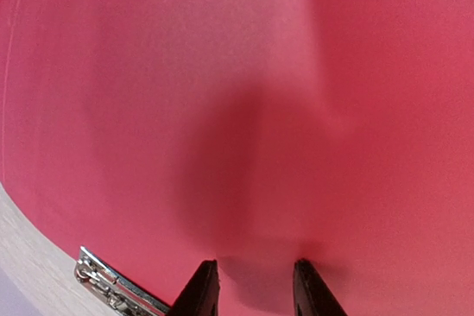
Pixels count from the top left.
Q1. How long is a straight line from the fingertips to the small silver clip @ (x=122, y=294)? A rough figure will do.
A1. Approximately 9 cm

